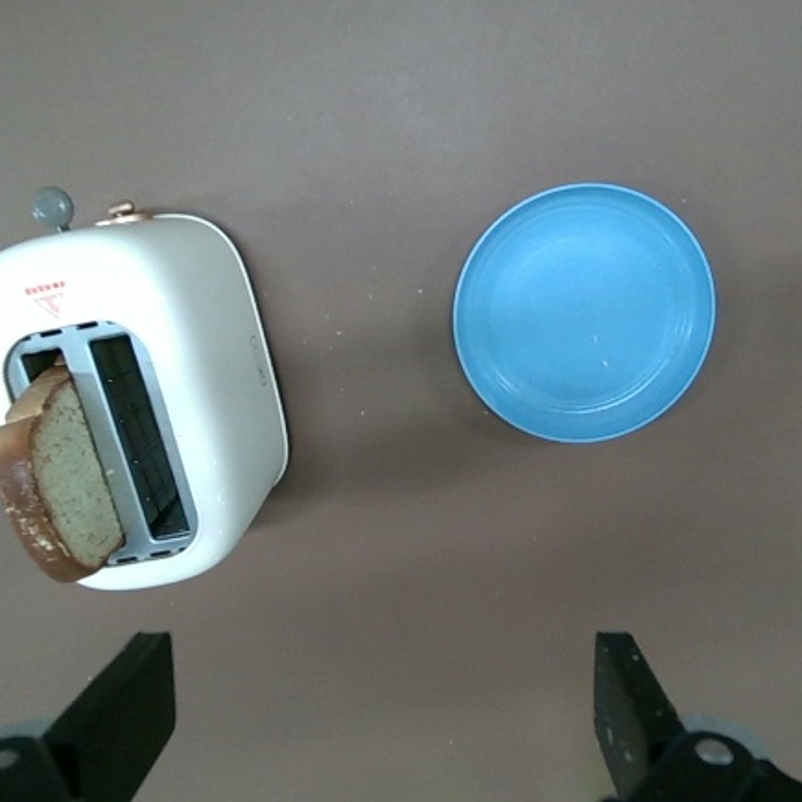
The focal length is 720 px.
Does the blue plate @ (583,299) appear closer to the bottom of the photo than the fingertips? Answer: No.
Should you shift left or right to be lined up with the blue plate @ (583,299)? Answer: Right for the blue plate @ (583,299).
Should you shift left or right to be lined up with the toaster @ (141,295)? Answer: Left for the toaster @ (141,295).
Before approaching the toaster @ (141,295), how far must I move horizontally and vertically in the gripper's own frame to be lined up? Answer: You'd move 15 centimeters left and 9 centimeters up.
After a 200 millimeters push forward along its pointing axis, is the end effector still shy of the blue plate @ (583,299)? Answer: Yes.
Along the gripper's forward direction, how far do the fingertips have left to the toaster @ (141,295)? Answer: Looks like 24 centimeters.
